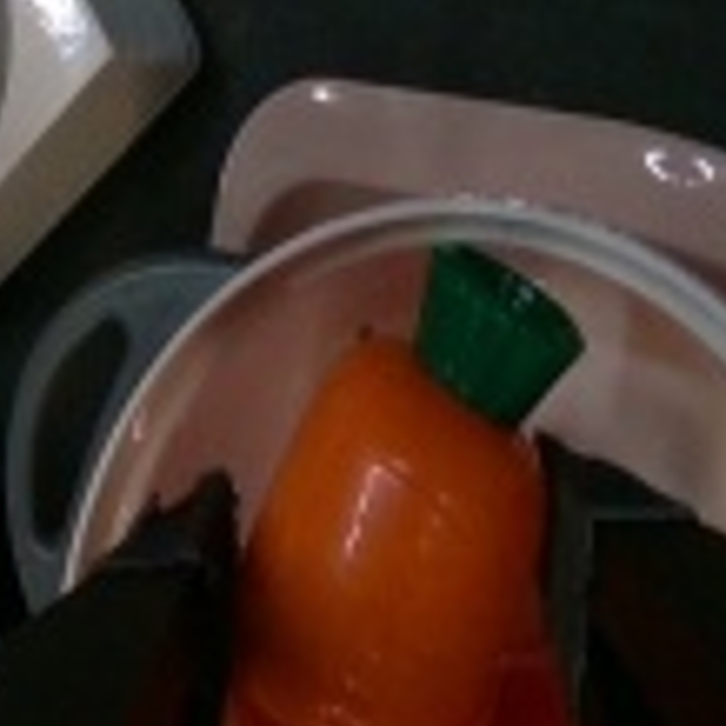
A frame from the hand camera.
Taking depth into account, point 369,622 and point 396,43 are 11.6 cm apart.
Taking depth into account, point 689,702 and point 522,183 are 10.7 cm apart.
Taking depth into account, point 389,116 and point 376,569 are 9.0 cm apart.
